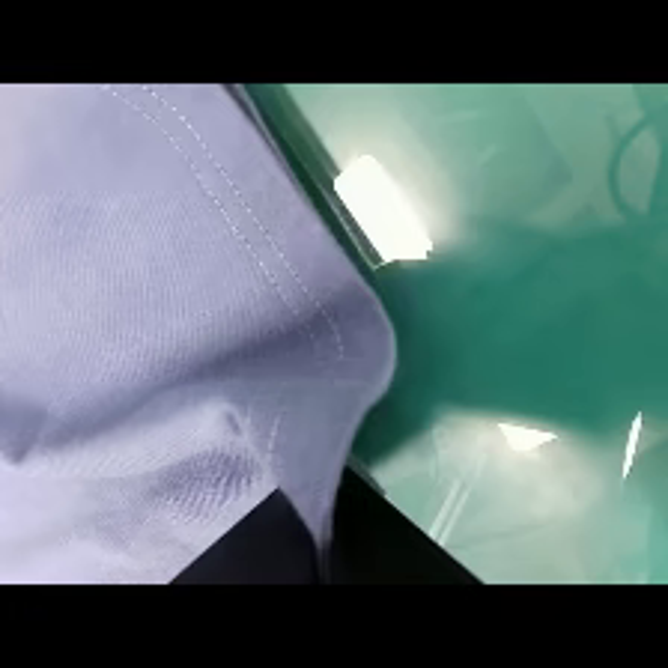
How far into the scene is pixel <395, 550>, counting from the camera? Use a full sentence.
In camera coordinates, pixel <395, 550> has a depth of 11.5 cm.

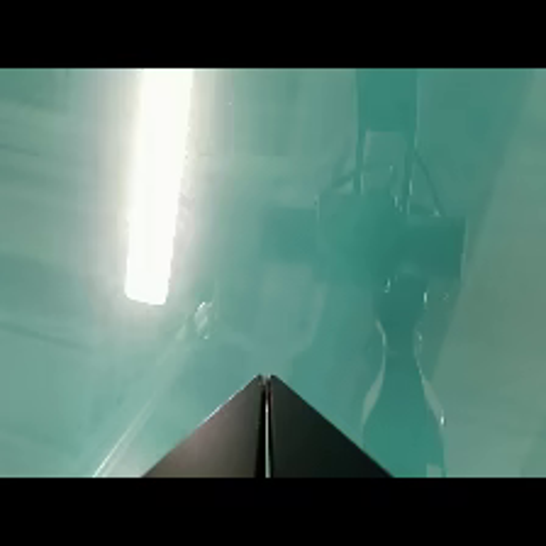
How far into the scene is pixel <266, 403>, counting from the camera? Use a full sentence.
In camera coordinates, pixel <266, 403> has a depth of 14.5 cm.

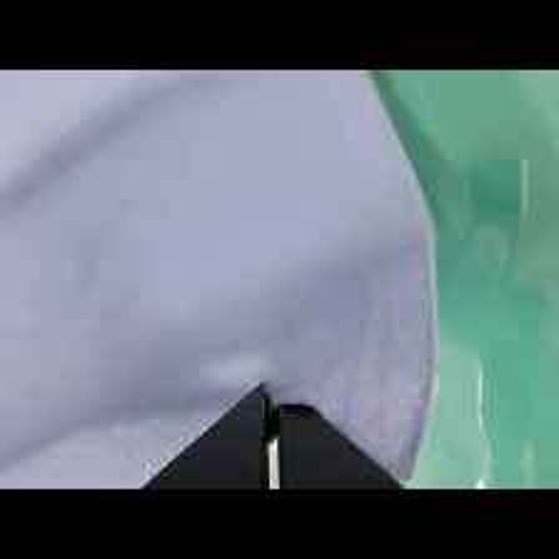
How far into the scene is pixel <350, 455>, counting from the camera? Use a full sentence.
In camera coordinates, pixel <350, 455> has a depth of 11.7 cm.

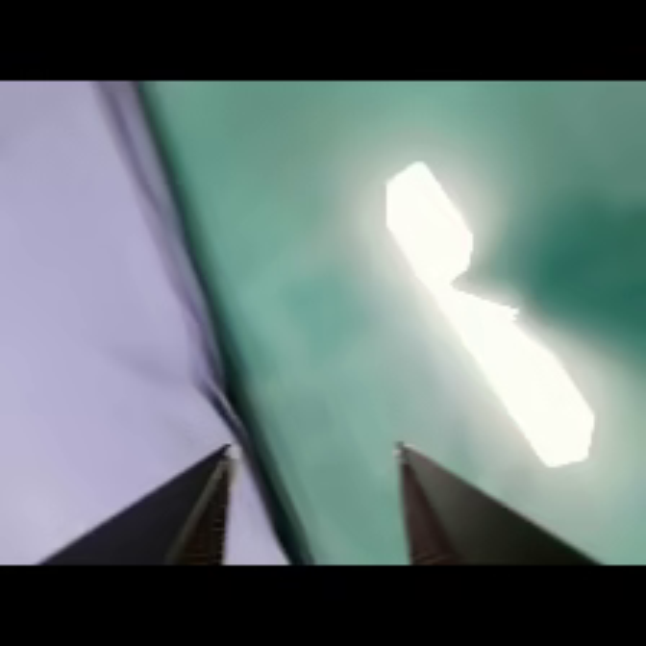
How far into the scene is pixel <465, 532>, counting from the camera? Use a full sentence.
In camera coordinates, pixel <465, 532> has a depth of 11.7 cm.

